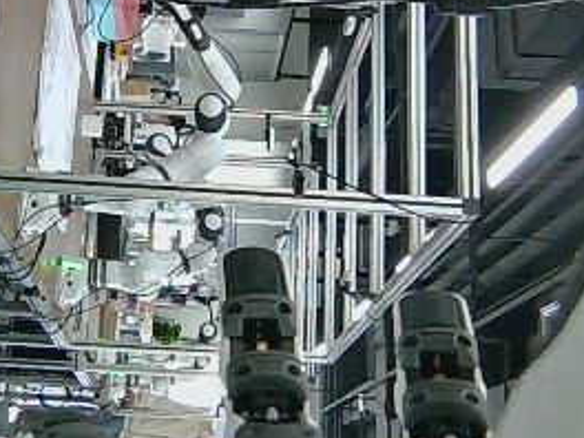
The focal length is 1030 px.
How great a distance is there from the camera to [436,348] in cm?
24.1

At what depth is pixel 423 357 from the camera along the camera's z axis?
0.784 ft

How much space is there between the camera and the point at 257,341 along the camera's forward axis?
0.24 m

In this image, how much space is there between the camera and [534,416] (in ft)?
0.33
